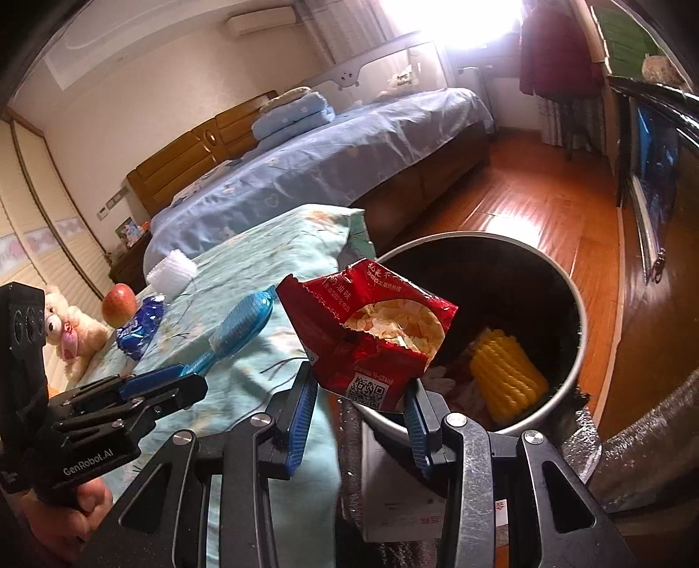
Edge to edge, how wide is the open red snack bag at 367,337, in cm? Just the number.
7.0
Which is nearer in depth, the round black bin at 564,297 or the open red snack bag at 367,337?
open red snack bag
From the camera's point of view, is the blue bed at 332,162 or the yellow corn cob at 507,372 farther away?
blue bed
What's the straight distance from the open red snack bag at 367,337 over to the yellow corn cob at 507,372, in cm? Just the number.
14.6
